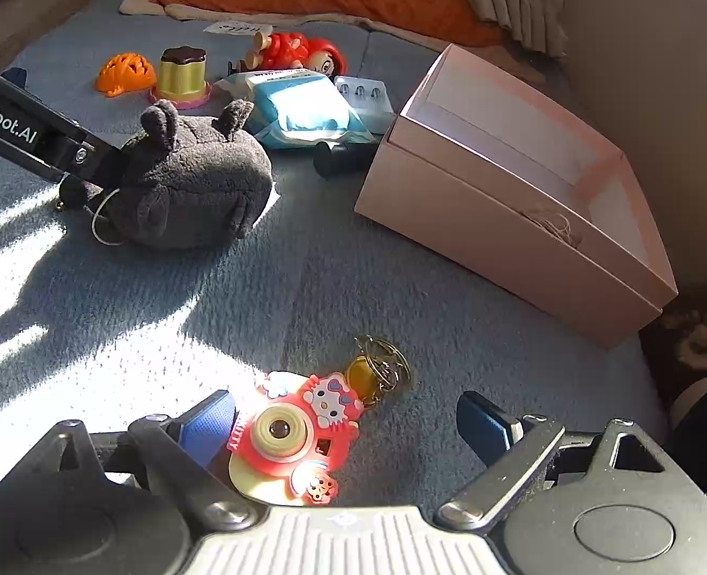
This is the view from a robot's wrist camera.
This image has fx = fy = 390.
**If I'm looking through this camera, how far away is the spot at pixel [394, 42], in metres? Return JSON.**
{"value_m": 0.48}

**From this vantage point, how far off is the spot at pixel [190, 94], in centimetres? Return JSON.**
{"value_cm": 27}

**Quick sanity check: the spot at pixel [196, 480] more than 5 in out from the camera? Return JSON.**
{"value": false}

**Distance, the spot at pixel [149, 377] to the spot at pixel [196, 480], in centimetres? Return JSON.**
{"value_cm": 12}

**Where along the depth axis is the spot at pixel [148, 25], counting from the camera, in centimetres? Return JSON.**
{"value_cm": 42}

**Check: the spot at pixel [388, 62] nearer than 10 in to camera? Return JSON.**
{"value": false}

